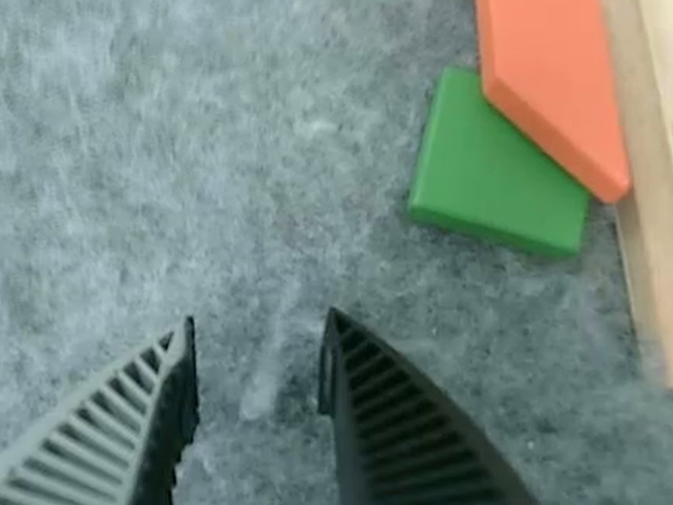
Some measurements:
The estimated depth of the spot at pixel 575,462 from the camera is 15 centimetres.
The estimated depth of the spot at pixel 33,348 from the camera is 14 centimetres.
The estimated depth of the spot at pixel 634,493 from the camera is 15 centimetres.
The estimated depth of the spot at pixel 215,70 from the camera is 16 centimetres.
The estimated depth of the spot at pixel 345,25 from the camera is 17 centimetres.
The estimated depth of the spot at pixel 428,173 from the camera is 15 centimetres.
